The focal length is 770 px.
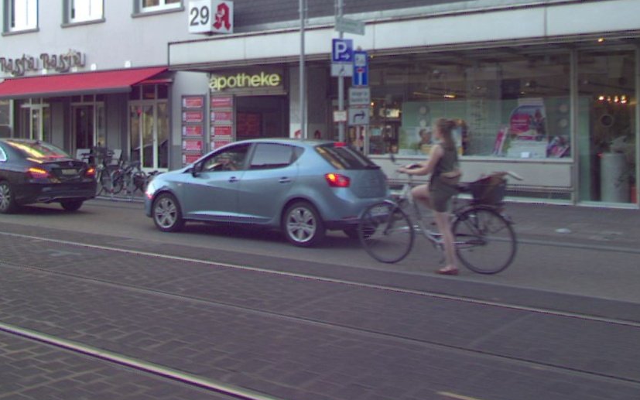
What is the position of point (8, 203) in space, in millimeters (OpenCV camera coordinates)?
(-5765, 100, 13726)

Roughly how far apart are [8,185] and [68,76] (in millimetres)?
10335

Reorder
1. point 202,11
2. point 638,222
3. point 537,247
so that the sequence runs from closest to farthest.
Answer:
point 537,247
point 638,222
point 202,11

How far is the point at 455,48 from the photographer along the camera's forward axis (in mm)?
14898

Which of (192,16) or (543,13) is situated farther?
(192,16)

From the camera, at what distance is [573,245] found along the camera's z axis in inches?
446

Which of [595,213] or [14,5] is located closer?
[595,213]

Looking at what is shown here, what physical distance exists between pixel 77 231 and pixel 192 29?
10.3 meters

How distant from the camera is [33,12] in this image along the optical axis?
2473 centimetres

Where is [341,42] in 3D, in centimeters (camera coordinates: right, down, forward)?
(43, -320, 1619)

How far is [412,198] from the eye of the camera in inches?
350

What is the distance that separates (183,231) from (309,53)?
641cm

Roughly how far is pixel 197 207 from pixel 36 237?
2.33 meters

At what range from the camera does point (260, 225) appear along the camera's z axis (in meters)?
10.7

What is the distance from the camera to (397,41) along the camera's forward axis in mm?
15518

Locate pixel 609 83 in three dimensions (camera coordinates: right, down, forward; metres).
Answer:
(7.39, -3.00, 21.04)

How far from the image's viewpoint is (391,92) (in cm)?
1967

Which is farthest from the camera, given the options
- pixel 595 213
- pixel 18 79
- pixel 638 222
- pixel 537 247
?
pixel 18 79

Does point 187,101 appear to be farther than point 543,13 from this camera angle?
Yes

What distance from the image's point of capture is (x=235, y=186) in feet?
35.4

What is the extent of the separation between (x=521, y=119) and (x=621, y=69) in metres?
6.15

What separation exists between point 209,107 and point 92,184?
261 inches

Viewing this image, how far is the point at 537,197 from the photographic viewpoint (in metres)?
16.4
